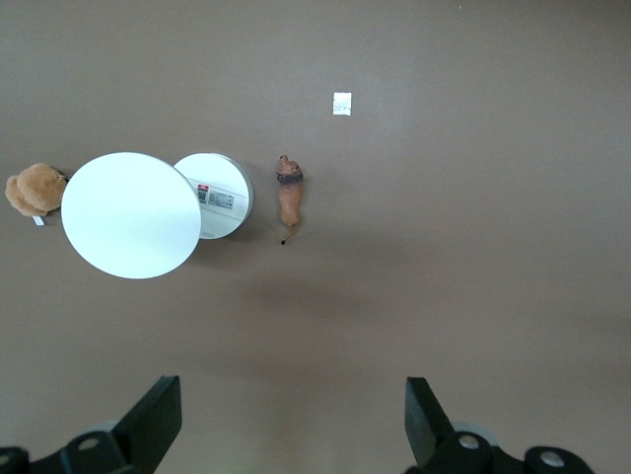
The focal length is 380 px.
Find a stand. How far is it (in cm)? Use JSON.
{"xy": [218, 195], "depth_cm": 52.6}
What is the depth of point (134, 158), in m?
0.33
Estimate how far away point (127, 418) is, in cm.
11.8
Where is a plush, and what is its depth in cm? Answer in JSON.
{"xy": [33, 188], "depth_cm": 51.3}
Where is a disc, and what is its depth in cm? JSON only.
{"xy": [130, 213], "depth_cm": 34.0}
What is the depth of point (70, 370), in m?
0.62
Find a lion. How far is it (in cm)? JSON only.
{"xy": [290, 197], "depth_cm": 49.9}
